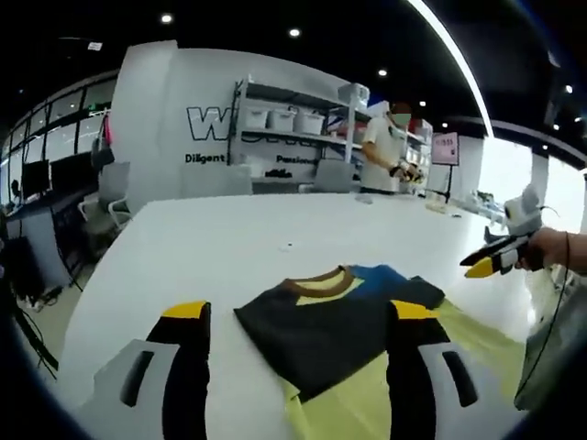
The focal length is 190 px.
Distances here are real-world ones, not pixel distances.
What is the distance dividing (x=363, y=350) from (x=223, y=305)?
20.1cm

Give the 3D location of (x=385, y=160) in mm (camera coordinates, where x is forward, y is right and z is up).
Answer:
(1418, 712, 478)

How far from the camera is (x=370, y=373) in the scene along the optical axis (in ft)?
0.505

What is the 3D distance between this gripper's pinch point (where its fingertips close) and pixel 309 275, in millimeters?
235

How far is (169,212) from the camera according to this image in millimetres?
622

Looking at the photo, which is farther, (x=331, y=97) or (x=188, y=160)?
(x=331, y=97)

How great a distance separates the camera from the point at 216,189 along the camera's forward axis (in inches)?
40.67

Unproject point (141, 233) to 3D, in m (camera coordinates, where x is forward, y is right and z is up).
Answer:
(0.424, -0.448, -0.039)

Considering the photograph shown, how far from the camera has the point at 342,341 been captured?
19.9 cm

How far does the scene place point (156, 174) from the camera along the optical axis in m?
1.870

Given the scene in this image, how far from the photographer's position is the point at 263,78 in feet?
7.254

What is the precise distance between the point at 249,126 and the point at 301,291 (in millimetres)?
2005

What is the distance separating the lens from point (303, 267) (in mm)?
380

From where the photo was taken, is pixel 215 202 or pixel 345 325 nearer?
pixel 345 325

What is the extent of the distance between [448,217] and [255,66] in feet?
9.560

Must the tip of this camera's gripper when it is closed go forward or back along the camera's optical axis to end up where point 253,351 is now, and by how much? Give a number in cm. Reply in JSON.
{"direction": "forward", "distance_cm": 5.9}

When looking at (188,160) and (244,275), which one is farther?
(188,160)

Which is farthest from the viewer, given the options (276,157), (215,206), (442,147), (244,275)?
(276,157)

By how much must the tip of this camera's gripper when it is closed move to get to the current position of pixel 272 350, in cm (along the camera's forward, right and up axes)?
(5.5, -2.5, -9.4)

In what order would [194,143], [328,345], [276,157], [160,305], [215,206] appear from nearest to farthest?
[328,345] < [160,305] < [215,206] < [194,143] < [276,157]

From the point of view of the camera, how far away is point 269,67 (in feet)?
7.178

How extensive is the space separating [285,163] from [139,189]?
6.823ft

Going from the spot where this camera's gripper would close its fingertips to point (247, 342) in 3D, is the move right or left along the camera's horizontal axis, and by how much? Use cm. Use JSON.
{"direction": "left", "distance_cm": 5.9}

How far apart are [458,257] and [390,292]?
370mm

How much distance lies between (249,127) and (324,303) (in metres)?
1.914

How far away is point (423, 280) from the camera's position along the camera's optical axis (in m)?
0.315

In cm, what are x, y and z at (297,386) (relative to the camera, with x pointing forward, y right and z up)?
(13.9, 0.0, -16.3)
